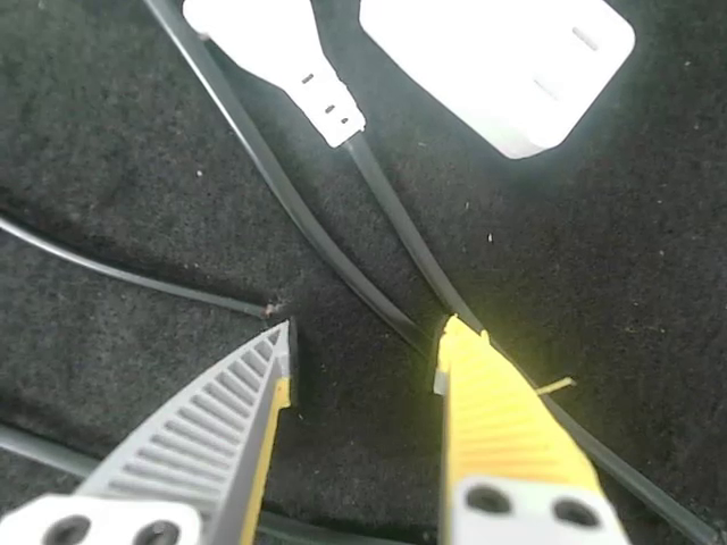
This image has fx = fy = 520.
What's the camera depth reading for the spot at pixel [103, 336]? 116 mm or so.
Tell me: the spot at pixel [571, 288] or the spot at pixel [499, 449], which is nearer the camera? Going with the spot at pixel [499, 449].
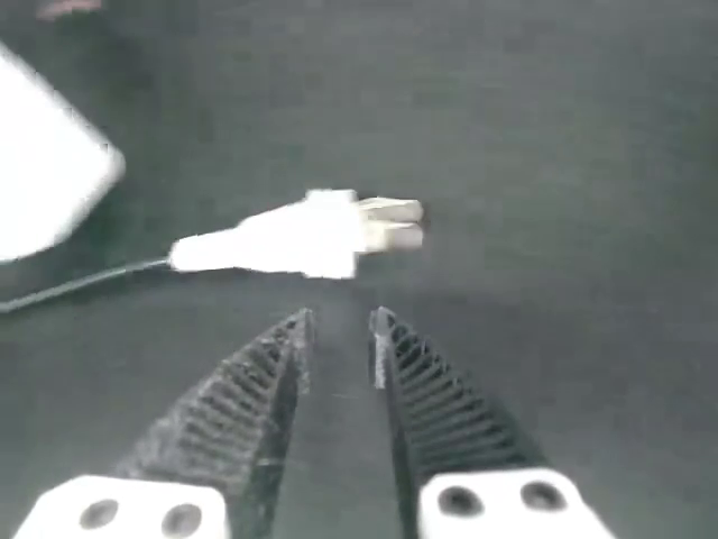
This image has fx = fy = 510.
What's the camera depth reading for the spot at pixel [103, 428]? 149 mm or so.
